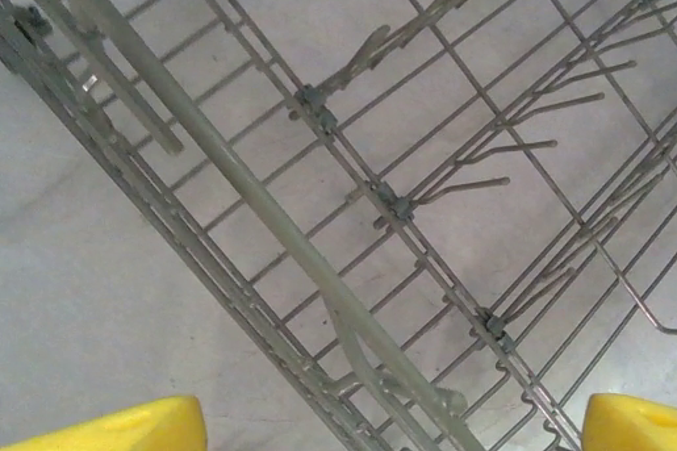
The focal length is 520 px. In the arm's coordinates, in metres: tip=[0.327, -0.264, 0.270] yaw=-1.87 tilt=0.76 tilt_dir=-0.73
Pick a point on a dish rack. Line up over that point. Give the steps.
Dish rack: pixel (500, 261)
Where the gripper would land: (246, 366)
Gap right in the image ~ 0.183 m
Gap up in the image ~ 0.072 m
Image right, in the arm's axes = (cos(yaw), sin(yaw)) = (cos(-1.87), sin(-1.87)) = (-0.295, -0.956)
Image up, in the arm's axes = (-sin(yaw), cos(yaw)) = (0.956, -0.295)
Move = gap right * image right + gap up * image up = 0.183 * (-0.295, -0.956) + 0.072 * (0.956, -0.295) = (0.015, -0.196) m
New position = tip + move = (0.327, -0.264) + (0.015, -0.196) = (0.342, -0.460) m
Length of the move = sqrt(0.015**2 + (-0.196)**2) = 0.197 m
Lined up to begin with (within 0.02 m)? 0.197 >= 0.02, so no
